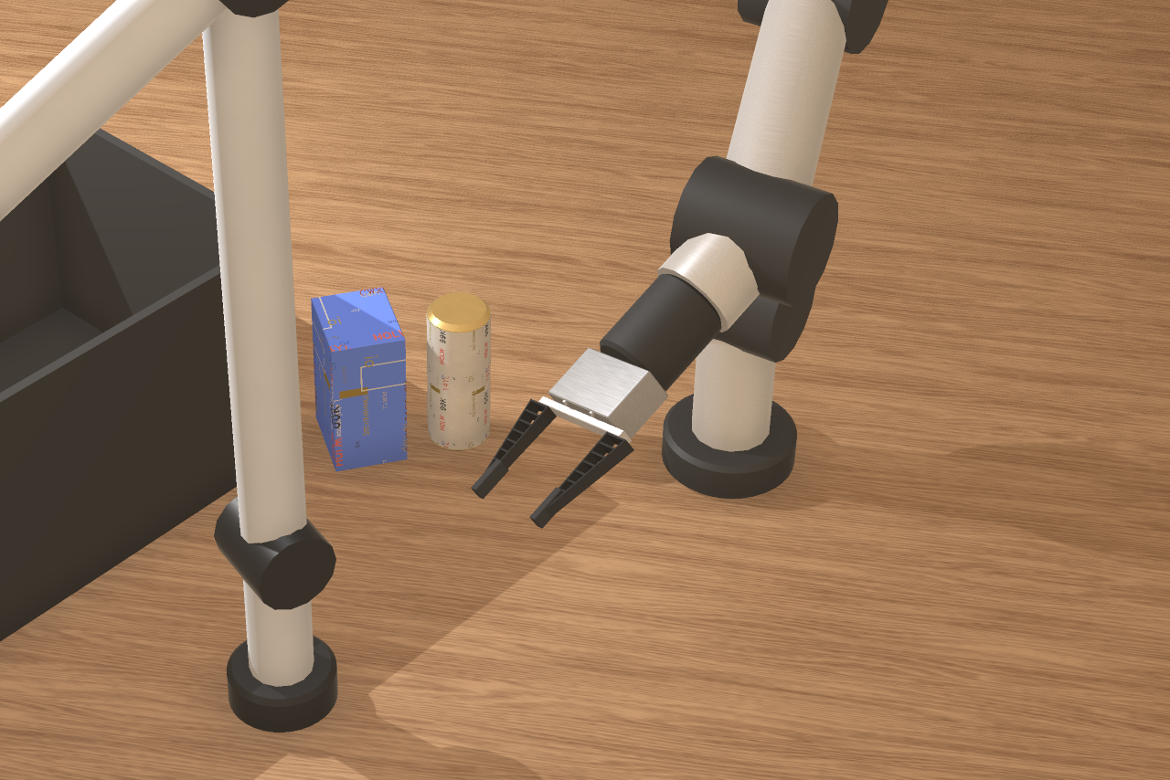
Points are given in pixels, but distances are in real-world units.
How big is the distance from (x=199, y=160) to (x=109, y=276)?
305mm

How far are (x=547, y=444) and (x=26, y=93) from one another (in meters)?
0.771

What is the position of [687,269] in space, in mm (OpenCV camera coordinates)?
(73, -85, 1878)

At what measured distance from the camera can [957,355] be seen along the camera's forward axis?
237.7 cm

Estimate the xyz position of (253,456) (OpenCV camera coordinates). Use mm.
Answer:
(-229, 46, 1840)

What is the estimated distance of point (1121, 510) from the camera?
7.276 ft

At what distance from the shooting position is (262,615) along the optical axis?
1935 mm

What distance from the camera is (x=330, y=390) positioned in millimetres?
2184

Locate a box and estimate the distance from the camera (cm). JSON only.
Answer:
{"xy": [359, 378], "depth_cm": 217.2}

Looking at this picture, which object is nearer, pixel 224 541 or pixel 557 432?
pixel 224 541

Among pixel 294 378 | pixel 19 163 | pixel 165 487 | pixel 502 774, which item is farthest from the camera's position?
pixel 165 487

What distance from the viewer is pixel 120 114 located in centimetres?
264.6

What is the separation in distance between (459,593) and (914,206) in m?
0.698

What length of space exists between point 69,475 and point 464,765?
378mm

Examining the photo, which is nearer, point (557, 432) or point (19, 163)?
point (19, 163)

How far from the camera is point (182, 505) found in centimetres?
216.1

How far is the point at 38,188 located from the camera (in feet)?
7.543

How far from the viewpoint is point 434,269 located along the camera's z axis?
2.456m
